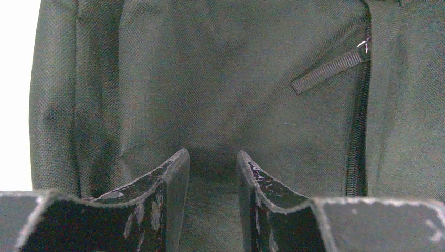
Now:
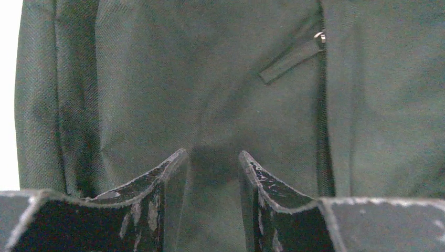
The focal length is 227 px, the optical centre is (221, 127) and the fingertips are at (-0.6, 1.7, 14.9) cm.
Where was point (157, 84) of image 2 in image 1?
[181, 91]
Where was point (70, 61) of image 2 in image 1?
[90, 65]
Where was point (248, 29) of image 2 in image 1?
[283, 33]
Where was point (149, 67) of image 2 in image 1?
[173, 73]
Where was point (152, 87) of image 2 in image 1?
[175, 93]
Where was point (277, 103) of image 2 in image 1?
[308, 115]
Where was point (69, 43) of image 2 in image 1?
[89, 44]
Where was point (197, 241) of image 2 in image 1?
out of view
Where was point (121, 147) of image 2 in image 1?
[140, 154]
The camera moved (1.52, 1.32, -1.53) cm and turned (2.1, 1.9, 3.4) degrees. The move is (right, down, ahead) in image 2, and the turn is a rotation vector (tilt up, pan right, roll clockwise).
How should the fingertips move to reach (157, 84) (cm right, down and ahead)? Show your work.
Match in image 1: (181, 91)
Lens distortion: small
Without the rotation = (181, 91) rotated by (-2.1, -1.9, -3.4) degrees = (172, 102)
Parallax in y = 102 - 84 = 18 px
Pixels from centre = 102 - 127 = -25 px
Depth = (focal length * move down - pixels from centre * move ahead) / parallax = (227 * 1.32 - (-25) * (-1.53)) / 18 = (299.64 - 38.25) / 18 = 261.39 / 18 = 14.5 cm
Right of the camera = (x - centre x) * depth / focal length = (157 - 221) * 14.5 / 227 = -4.1 cm
Down from the camera = (y - centre y) * depth / focal length = (84 - 127) * 14.5 / 227 = -2.7 cm
From the fingertips = (right, down, depth) - fingertips = (-4.1, -2.7, 14.5) - (-0.6, 1.7, 14.9) = (-3.5, -4.4, -0.4) cm
Between the fingers? no
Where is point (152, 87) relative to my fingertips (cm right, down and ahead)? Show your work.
Match in image 1: (175, 93)
Lens distortion: small
Without the rotation = (175, 93) rotated by (-2.1, -1.9, -3.4) degrees = (166, 104)
Parallax in y = 104 - 87 = 17 px
Pixels from centre = 104 - 127 = -23 px
Depth = (focal length * move down - pixels from centre * move ahead) / parallax = (227 * 1.32 - (-23) * (-1.53)) / 17 = (299.64 - 35.19) / 17 = 264.45 / 17 = 15.6 cm
Right of the camera = (x - centre x) * depth / focal length = (152 - 221) * 15.6 / 227 = -4.7 cm
Down from the camera = (y - centre y) * depth / focal length = (87 - 127) * 15.6 / 227 = -2.7 cm
From the fingertips = (right, down, depth) - fingertips = (-4.7, -2.7, 15.6) - (-0.6, 1.7, 14.9) = (-4.1, -4.4, 0.7) cm
Between the fingers? no
